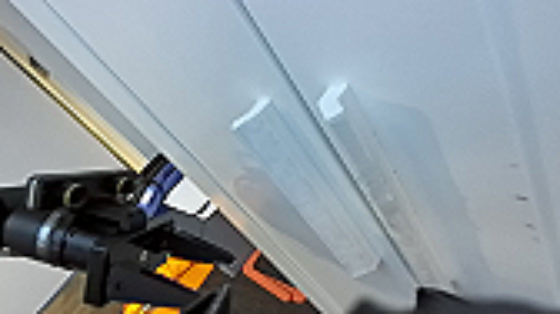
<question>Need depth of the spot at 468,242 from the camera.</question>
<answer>That's 196 mm.</answer>
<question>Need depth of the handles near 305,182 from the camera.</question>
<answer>That's 233 mm.</answer>
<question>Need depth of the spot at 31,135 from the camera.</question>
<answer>That's 1669 mm.</answer>
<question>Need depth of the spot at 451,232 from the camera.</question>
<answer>That's 199 mm.</answer>
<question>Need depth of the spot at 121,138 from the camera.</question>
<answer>That's 1733 mm.</answer>
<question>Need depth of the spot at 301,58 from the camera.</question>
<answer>That's 163 mm.</answer>
